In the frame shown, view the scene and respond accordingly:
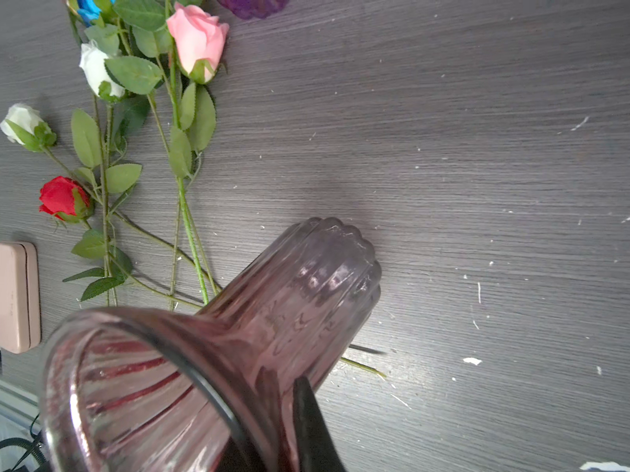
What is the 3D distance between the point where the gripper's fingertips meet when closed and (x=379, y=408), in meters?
0.221

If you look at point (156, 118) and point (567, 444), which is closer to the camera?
point (567, 444)

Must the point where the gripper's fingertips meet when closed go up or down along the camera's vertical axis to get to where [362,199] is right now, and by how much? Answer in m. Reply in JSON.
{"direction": "up", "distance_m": 0.083}

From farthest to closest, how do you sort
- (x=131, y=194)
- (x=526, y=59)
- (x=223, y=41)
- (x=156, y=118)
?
(x=131, y=194), (x=156, y=118), (x=223, y=41), (x=526, y=59)

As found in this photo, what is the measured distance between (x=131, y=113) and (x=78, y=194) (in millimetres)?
122

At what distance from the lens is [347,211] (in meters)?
0.265

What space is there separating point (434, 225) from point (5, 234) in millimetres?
649

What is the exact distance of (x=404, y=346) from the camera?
0.261 metres

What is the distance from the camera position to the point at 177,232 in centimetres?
30.8

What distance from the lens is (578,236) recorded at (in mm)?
229

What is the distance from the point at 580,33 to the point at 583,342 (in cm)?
21.6

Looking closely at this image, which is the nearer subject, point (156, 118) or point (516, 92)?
point (516, 92)

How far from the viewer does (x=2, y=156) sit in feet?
1.239

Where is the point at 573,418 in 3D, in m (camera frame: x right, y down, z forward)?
(0.203, 0.136, 0.237)

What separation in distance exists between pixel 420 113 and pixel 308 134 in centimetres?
10.1

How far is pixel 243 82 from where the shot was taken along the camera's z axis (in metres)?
0.279

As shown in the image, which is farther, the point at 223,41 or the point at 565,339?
the point at 223,41

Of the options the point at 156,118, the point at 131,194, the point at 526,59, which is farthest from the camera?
the point at 131,194

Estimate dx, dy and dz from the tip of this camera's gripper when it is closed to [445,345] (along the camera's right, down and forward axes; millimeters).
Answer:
(129, 42, 161)

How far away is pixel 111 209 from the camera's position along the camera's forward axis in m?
0.326

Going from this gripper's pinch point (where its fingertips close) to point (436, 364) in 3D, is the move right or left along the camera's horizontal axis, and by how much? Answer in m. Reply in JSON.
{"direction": "right", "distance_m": 0.122}

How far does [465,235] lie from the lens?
0.804ft

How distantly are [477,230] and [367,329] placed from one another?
0.127 m

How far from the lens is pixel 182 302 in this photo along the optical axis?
0.310 metres

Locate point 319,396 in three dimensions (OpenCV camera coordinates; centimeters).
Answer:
(0.3, 16.0, 28.3)

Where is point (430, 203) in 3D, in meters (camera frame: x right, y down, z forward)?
(0.100, -0.026, 0.249)

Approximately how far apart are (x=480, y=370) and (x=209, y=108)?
14.10 inches
